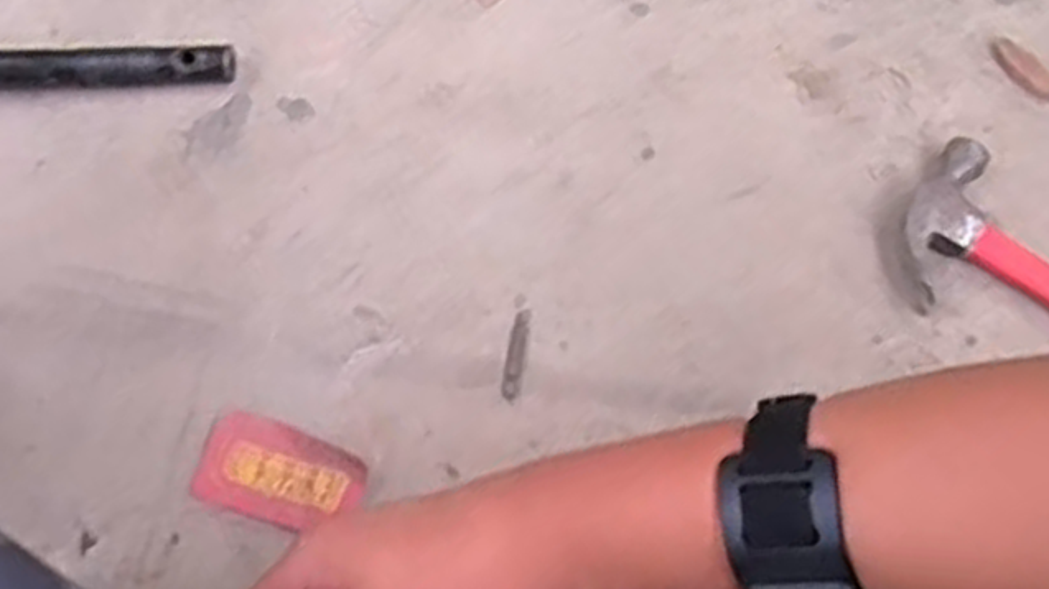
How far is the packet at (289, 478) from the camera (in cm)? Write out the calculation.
Edge pixels: (203, 449), (359, 501)
Physical size ≈ 8.7 cm
Size in the image = √((359 − 203)² + (501 − 449)²) = 164 px
Focal length ≈ 1200 px
Distance = focal length × physical size ÷ size in the image = 1200 × 8.7 ÷ 164 = 63.7 cm
